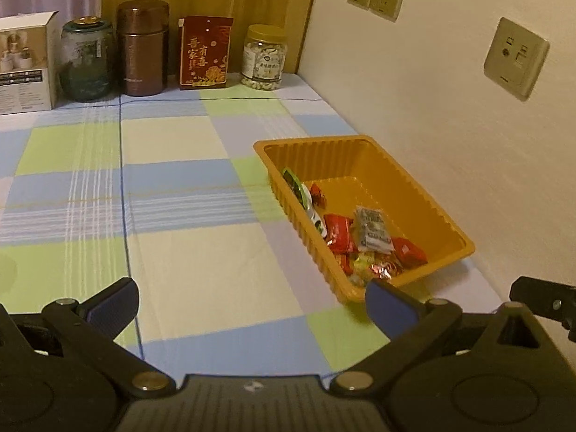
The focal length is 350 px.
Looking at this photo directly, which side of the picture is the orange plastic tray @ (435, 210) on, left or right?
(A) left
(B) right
B
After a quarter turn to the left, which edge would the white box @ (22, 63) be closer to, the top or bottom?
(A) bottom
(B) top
A
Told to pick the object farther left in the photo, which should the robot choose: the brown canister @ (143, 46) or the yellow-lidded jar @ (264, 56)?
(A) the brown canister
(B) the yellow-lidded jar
A
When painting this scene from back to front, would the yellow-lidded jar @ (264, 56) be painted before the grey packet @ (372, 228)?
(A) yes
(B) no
A
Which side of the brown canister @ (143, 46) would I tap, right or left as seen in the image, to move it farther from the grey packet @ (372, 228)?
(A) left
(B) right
B
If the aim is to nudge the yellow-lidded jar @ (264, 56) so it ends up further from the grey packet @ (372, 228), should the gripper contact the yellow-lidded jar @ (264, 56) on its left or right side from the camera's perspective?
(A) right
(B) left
A
